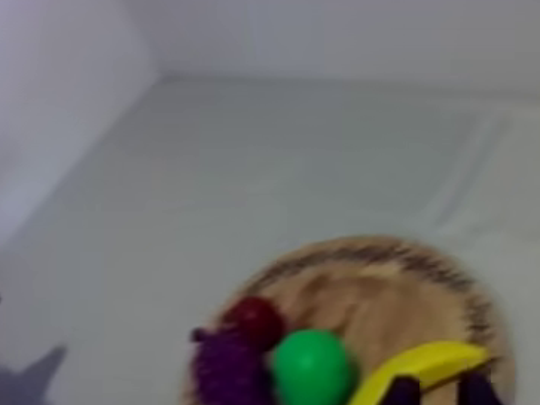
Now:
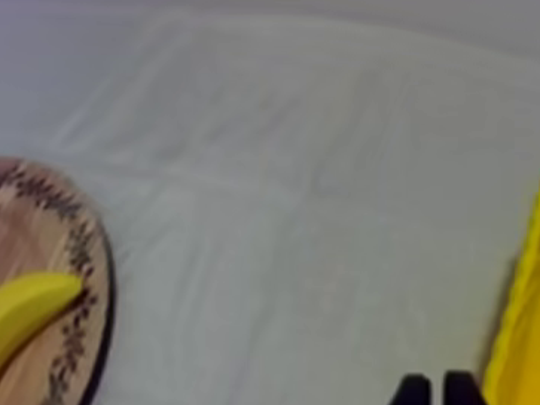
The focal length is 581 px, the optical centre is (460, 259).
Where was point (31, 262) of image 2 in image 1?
[429, 327]
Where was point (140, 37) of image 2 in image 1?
[483, 131]
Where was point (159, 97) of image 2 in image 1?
[517, 187]
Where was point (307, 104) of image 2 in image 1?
out of view
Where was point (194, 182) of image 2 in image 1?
out of view
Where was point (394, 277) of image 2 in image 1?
out of view
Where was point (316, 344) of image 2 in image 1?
out of view
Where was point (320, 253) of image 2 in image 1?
out of view
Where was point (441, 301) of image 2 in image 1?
out of view
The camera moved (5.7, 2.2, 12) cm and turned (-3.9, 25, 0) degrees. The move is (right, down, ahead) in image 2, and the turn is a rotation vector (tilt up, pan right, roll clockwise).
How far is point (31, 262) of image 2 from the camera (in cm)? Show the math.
Same point in image 1: (429, 327)
Lens distortion: too large to triangulate
Estimated depth ≈ 30.5 cm
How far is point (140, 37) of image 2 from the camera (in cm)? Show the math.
Same point in image 1: (483, 131)
Lens distortion: too large to triangulate
Estimated depth ≈ 44.7 cm
